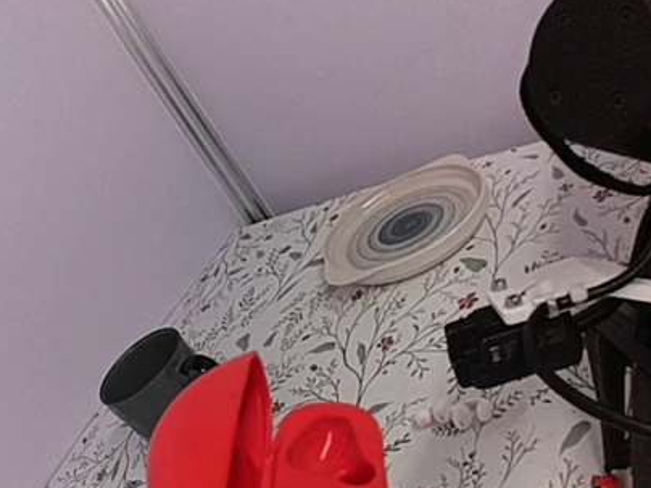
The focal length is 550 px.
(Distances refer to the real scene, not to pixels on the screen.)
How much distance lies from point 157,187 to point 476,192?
0.451 metres

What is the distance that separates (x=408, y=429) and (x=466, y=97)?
1.464 ft

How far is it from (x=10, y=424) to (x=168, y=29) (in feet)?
1.899

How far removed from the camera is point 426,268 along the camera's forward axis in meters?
0.496

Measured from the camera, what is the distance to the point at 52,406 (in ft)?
1.865

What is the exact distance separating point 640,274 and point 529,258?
249mm

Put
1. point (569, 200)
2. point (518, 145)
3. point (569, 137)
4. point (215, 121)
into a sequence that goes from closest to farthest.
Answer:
point (569, 137)
point (569, 200)
point (518, 145)
point (215, 121)

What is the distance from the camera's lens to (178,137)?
2.681 feet

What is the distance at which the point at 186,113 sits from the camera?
0.815 metres

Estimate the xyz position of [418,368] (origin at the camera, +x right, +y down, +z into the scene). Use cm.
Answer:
(6.9, 9.2, 40.0)

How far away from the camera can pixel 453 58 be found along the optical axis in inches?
24.81

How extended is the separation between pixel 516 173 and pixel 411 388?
0.289 meters

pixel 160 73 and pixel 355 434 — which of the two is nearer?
pixel 355 434

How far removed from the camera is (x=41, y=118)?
630 mm

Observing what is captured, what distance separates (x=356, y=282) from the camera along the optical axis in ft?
1.737

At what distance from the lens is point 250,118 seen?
31.50 inches

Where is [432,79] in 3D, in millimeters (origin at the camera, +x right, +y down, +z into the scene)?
(132, -206, 658)

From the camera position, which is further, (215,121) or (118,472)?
(215,121)

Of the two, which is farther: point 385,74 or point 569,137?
point 385,74

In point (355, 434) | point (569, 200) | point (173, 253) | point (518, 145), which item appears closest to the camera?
point (355, 434)

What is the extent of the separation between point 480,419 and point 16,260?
1.738ft

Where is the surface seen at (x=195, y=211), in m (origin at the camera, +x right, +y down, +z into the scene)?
(-0.197, -0.050, 0.821)

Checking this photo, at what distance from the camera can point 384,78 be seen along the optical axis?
0.683 metres
